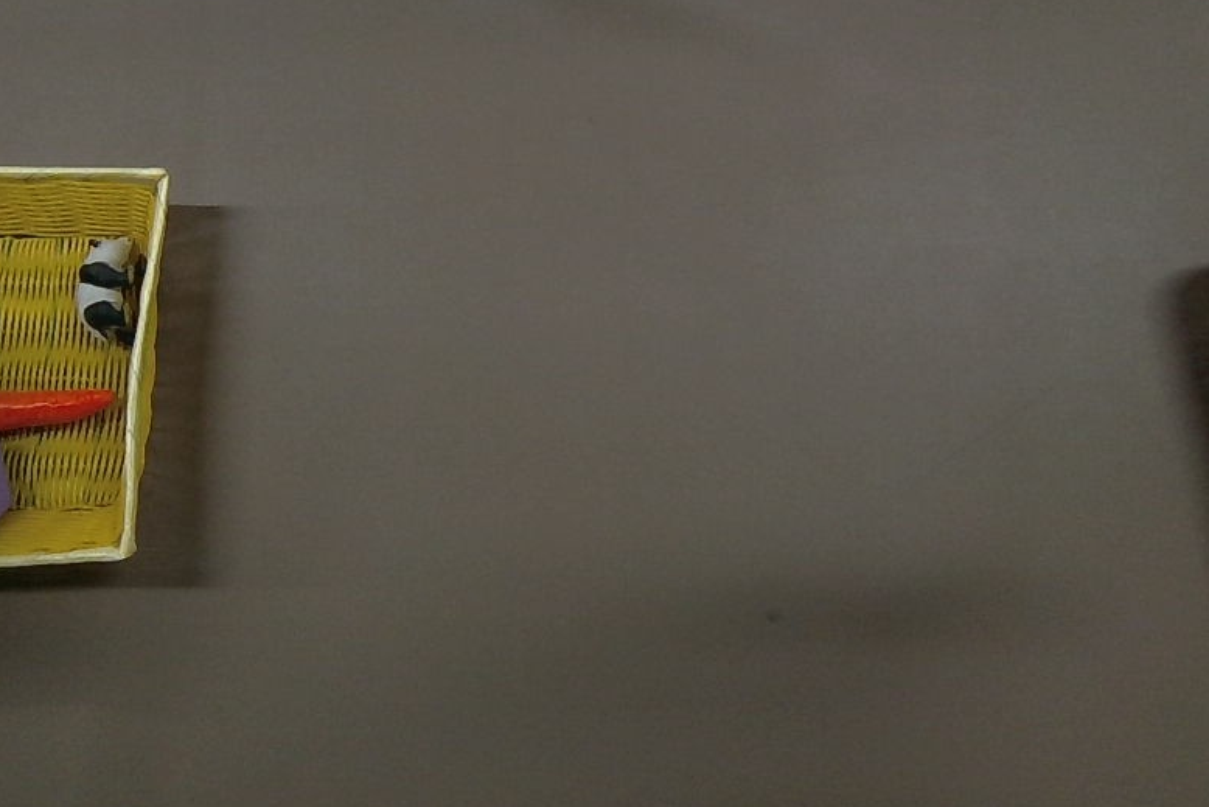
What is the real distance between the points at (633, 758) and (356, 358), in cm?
38.6
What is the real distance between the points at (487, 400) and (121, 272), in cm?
30.4
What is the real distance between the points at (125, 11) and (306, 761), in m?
0.639
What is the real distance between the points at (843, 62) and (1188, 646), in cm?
55.1
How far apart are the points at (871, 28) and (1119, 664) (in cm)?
56.1
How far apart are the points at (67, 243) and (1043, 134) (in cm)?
81.9
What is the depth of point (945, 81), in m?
0.917
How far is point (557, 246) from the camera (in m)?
0.891
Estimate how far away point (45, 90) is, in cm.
89.7
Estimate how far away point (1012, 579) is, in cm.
85.5
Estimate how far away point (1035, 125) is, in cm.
90.4
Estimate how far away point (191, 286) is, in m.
0.882
